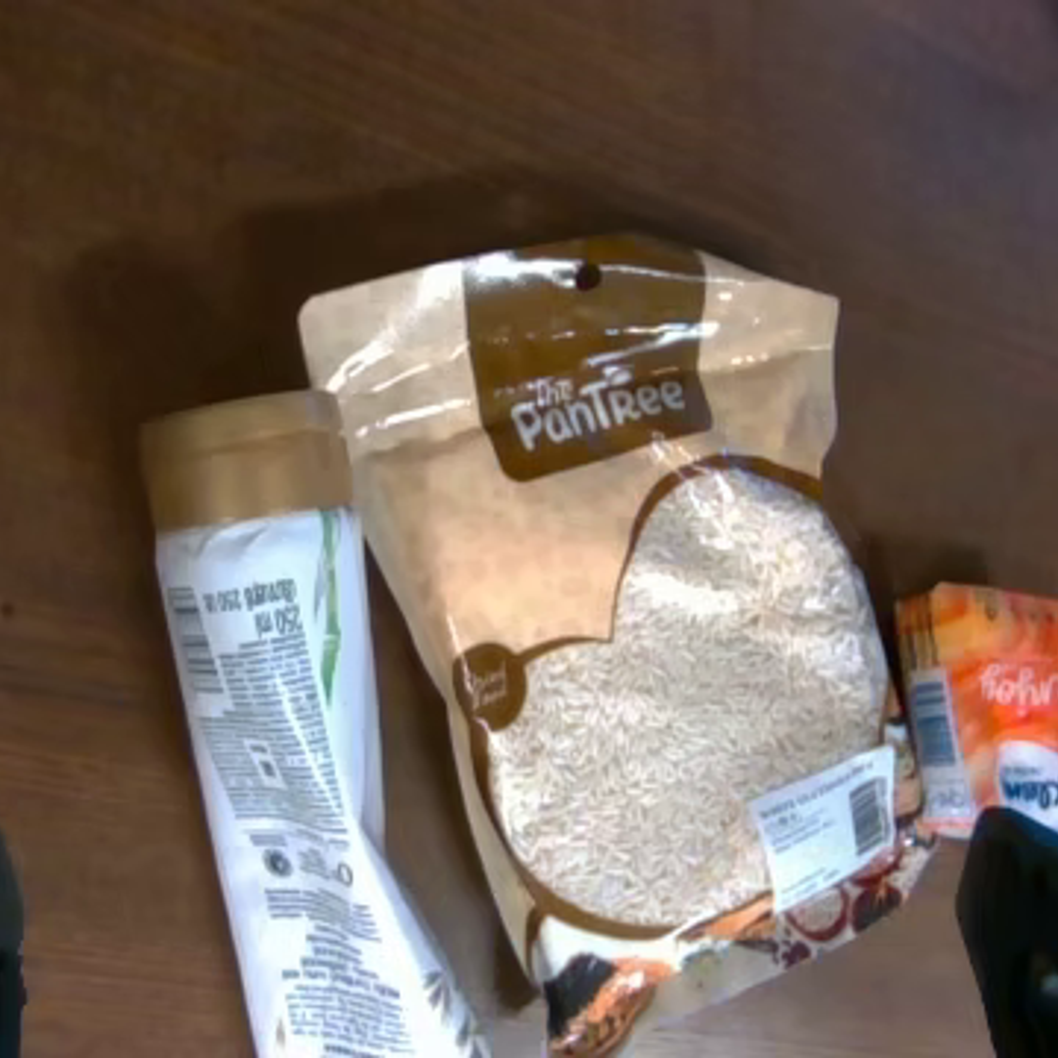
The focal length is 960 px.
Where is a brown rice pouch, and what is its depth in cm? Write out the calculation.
Location: (583, 383)
Endpoints: (541, 248), (789, 964)
Size in the image = √((789 - 541)² + (964 - 248)²) = 758 px
Actual size ≈ 22.5 cm
Distance = focal length · actual size / size in the image = 960 · 22.5 / 758 = 28.5 cm
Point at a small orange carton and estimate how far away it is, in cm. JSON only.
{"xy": [985, 662], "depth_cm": 29.6}
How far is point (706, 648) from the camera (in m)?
0.280
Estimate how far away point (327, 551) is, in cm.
21.5
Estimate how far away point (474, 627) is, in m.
0.261
